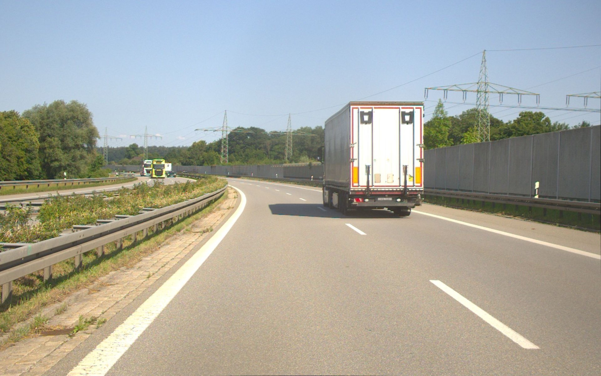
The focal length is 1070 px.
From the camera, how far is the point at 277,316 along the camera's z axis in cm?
1167

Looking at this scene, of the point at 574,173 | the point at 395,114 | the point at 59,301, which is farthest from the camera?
the point at 574,173

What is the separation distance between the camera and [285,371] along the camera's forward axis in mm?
8371

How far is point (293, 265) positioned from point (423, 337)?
8177 mm

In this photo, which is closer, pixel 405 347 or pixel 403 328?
pixel 405 347

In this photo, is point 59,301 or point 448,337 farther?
point 59,301

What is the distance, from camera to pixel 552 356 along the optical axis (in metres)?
9.28

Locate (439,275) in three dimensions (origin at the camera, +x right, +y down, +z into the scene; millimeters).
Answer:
(2155, 1389, 16463)

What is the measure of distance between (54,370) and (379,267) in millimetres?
9983

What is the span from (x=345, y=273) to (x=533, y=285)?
3.03 metres

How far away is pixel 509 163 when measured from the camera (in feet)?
166

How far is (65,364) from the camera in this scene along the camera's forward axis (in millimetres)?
8646

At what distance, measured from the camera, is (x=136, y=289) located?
47.9 ft

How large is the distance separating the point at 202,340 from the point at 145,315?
188 centimetres

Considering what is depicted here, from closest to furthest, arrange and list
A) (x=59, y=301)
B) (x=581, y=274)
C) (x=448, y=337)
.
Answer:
(x=448, y=337) → (x=59, y=301) → (x=581, y=274)

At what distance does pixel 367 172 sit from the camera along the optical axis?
117 feet

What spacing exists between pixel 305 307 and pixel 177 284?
303cm

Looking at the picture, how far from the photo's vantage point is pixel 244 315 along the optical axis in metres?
11.7

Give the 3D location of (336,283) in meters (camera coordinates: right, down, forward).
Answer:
(0.54, 1.40, 15.15)

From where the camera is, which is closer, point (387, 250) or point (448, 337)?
point (448, 337)

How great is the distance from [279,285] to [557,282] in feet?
13.5

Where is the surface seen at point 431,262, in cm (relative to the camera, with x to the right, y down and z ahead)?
(234, 138, 1894)

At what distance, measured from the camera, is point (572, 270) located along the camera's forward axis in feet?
58.3
